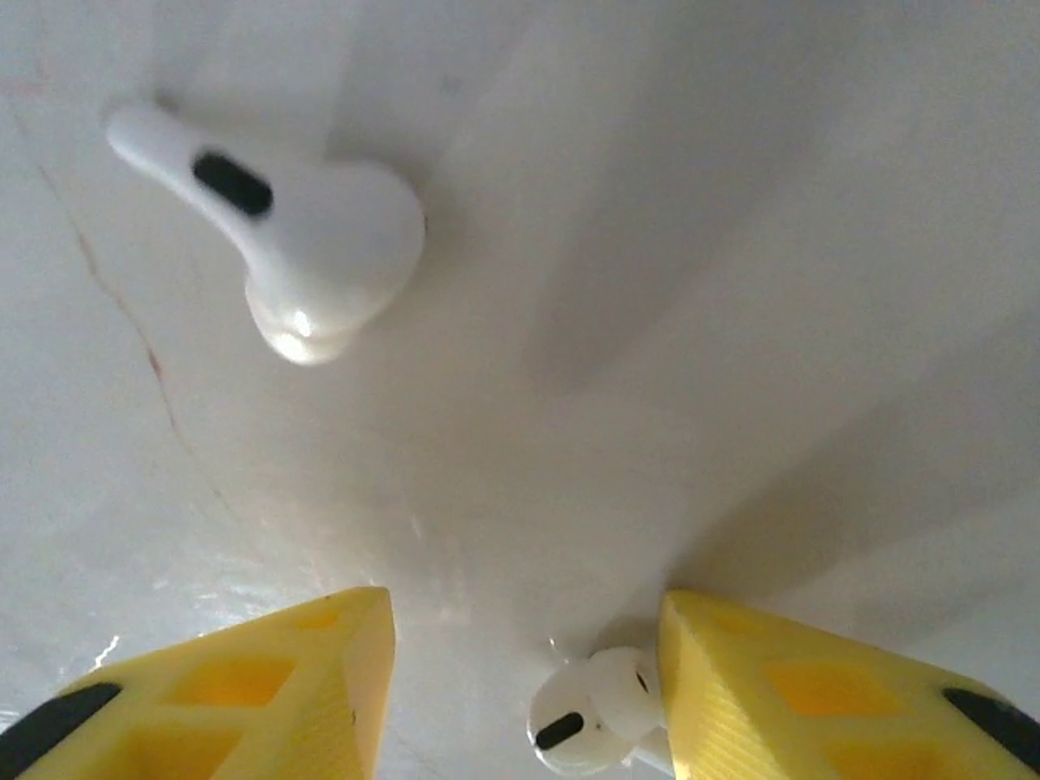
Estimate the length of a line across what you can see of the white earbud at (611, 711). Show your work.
Real size: about 1.9 cm
Edge pixels: (528, 711), (662, 711)
Apparent size = 662 - 528 = 134 px
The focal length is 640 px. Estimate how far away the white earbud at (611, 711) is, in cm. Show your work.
Distance = focal length * real size / apparent size = 640 * 1.9 / 134 = 9.1 cm
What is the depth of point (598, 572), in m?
0.092
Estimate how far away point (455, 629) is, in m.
0.107
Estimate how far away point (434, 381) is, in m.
0.078
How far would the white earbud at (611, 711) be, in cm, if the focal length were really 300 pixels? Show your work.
Distance = focal length * real size / apparent size = 300 * 1.9 / 134 = 4.3 cm
